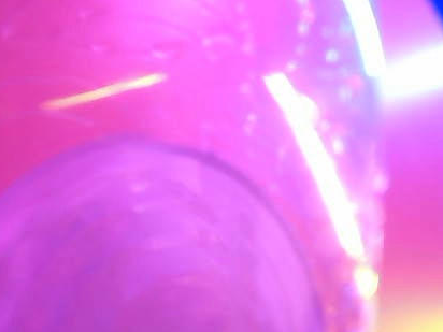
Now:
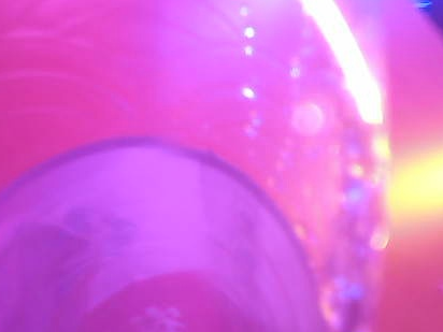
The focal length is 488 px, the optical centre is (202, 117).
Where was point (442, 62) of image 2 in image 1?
out of view
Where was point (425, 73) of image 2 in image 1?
out of view
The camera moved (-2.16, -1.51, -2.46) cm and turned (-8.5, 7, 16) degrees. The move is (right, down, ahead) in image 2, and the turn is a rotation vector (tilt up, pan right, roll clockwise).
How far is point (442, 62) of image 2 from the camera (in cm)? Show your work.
Match in image 1: out of view, so can't triangulate
Estimated depth ≈ 65.4 cm
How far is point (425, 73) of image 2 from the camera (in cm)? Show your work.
Match in image 1: out of view, so can't triangulate
Estimated depth ≈ 60.1 cm
